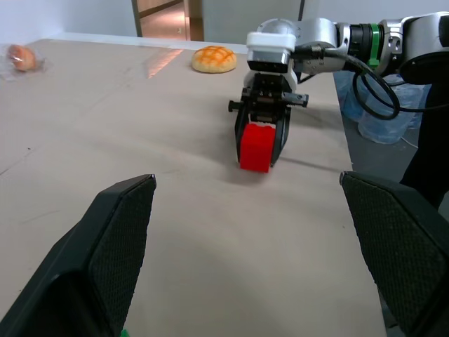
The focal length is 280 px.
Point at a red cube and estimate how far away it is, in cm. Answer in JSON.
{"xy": [256, 147], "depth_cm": 27.3}
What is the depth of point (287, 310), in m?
0.193
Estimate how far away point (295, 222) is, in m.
0.255
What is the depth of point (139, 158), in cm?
33.6
